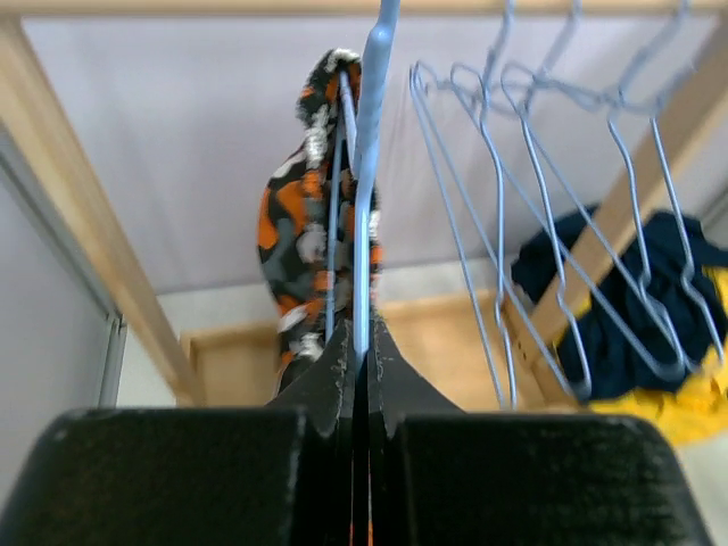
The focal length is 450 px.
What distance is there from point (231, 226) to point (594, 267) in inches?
20.64

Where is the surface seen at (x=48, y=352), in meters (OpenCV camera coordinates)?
(-0.423, 0.100, 0.582)

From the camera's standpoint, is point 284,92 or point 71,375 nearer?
point 284,92

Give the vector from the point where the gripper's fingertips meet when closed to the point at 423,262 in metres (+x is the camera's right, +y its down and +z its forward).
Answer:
(0.112, -0.046, 0.732)

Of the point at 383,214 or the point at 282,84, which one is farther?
the point at 383,214

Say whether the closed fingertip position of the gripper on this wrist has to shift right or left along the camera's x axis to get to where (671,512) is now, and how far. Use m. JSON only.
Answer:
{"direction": "right", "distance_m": 0.022}

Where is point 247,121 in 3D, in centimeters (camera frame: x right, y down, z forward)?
(-15.5, -19.9, 56.8)

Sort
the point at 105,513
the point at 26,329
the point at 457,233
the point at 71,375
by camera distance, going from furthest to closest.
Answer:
the point at 457,233, the point at 71,375, the point at 26,329, the point at 105,513

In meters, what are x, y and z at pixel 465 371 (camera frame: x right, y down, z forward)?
(0.162, 0.158, 0.737)

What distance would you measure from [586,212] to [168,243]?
668mm

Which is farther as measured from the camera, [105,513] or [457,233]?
[457,233]

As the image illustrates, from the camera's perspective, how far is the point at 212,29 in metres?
0.471

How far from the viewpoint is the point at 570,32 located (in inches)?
22.08

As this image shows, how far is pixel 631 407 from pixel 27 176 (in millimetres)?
850

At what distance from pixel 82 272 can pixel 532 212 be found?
0.777 m

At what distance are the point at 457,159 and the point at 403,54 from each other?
0.202 metres

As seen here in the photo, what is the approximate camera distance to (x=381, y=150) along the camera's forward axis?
650 millimetres

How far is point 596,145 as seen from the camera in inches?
28.76

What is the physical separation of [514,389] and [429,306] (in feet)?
0.633

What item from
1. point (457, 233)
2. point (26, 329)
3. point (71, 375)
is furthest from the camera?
point (457, 233)

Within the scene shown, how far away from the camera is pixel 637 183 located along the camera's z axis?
18.00 inches

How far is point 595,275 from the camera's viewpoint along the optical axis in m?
0.548

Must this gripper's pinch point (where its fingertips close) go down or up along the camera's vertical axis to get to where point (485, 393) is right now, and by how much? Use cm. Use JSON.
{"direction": "down", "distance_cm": 17.0}

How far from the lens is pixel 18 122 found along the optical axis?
26.2cm

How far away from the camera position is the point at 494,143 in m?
0.684

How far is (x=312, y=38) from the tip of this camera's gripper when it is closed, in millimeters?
458

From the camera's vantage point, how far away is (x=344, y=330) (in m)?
0.132
